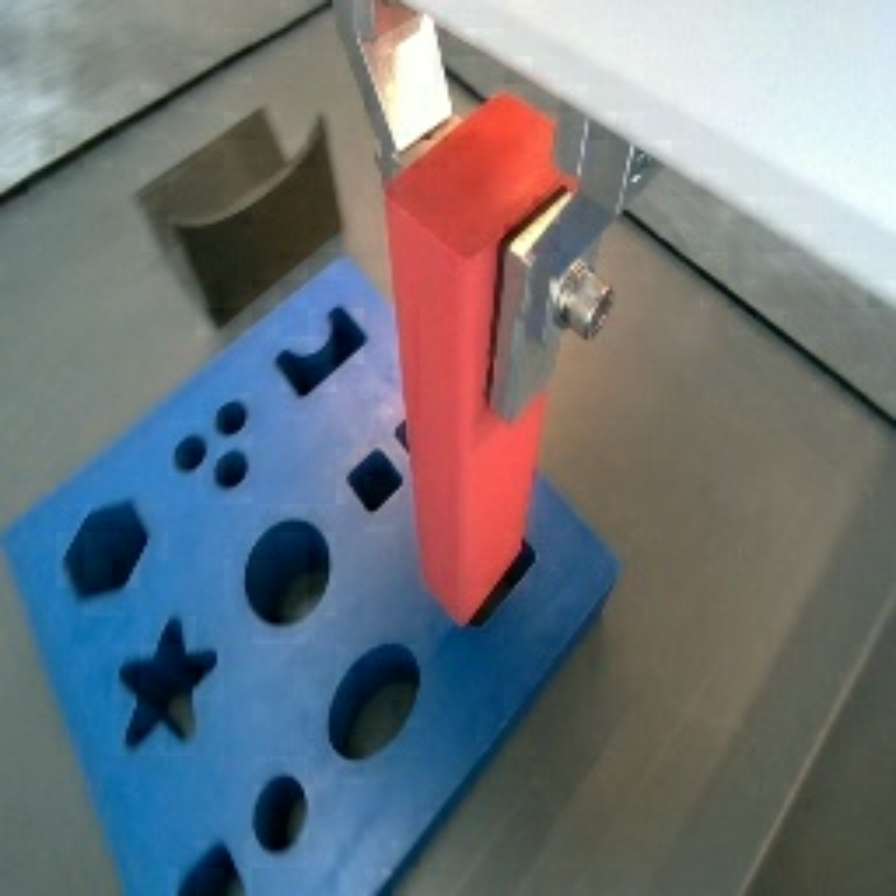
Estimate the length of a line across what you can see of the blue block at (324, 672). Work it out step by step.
Actual span ≈ 22.8 cm
Edges: (120, 441), (447, 811)
Apparent span = √((447 − 120)² + (811 − 441)²) = 494 px
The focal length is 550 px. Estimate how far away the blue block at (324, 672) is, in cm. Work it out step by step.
Depth = focal length × actual span ÷ apparent span = 550 × 22.8 ÷ 494 = 25.4 cm
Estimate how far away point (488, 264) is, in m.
0.12
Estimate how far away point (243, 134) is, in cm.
44.5
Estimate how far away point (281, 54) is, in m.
0.55
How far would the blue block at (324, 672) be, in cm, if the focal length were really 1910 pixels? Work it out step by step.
Depth = focal length × actual span ÷ apparent span = 1910 × 22.8 ÷ 494 = 88.2 cm
